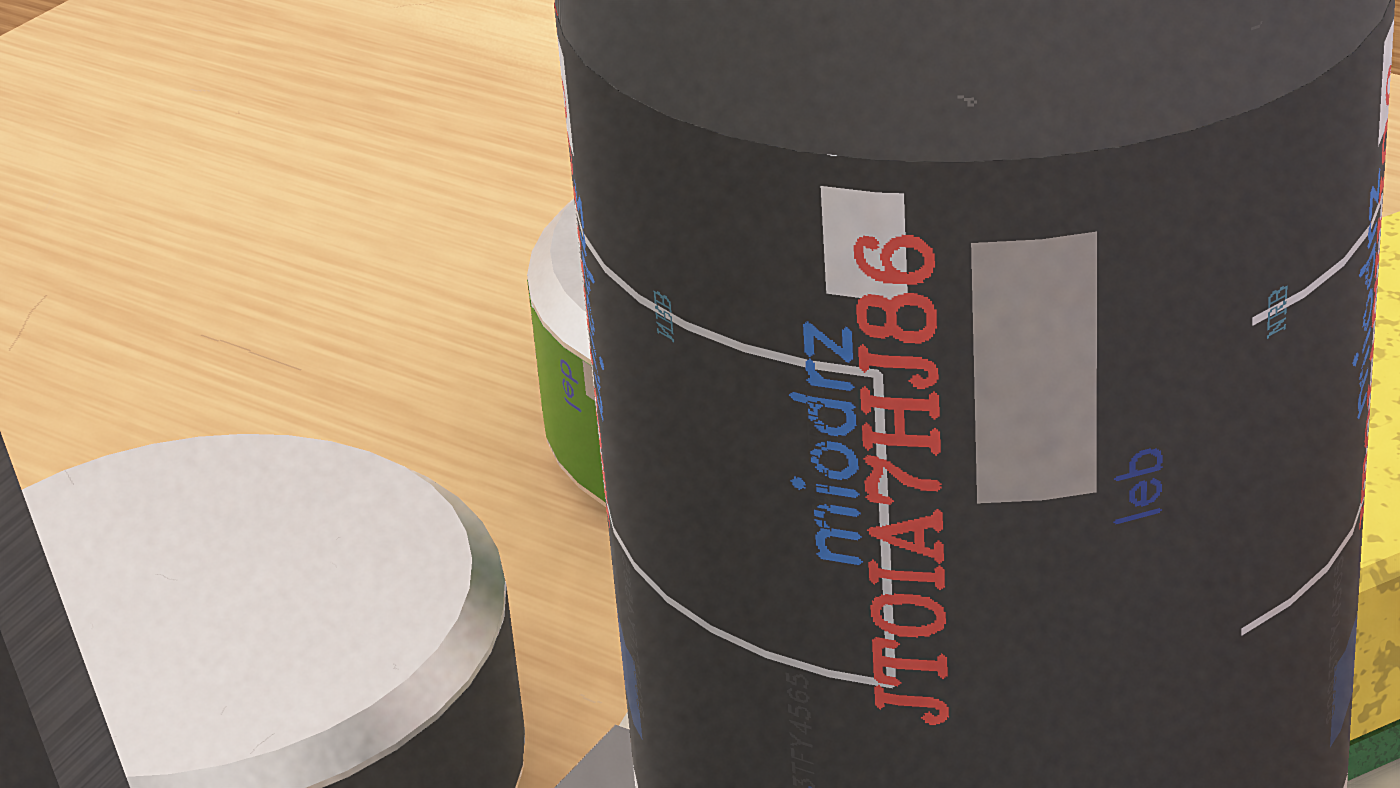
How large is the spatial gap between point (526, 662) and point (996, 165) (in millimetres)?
211

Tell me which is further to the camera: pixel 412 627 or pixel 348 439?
pixel 348 439

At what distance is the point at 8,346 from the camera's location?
1.717 feet

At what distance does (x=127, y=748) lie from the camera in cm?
36.8

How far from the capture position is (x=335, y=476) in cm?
41.7

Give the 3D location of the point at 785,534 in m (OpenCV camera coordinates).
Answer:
(0.008, 0.013, 0.265)

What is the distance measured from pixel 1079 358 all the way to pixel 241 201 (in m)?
0.338

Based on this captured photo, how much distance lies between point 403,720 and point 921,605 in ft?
0.414

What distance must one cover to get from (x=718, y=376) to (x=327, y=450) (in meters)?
0.172

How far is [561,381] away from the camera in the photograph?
457 millimetres

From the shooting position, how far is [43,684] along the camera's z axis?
297mm

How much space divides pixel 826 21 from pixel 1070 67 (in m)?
0.020

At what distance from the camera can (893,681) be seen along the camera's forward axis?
0.880 ft

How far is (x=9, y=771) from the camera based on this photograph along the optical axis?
0.963 ft

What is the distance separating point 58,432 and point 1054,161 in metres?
0.294

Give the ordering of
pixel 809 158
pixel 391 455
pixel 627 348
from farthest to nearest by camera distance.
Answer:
pixel 391 455
pixel 627 348
pixel 809 158

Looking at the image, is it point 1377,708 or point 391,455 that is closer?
point 1377,708

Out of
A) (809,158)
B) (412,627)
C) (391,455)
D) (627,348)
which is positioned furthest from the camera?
(391,455)

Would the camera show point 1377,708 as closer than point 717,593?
No

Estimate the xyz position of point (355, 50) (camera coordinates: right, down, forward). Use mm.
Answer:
(-72, -72, 617)

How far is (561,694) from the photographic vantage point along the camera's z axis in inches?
16.85

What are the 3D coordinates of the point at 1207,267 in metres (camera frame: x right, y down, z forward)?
(0.043, -0.011, 0.248)

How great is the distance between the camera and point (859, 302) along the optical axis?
24.8 centimetres
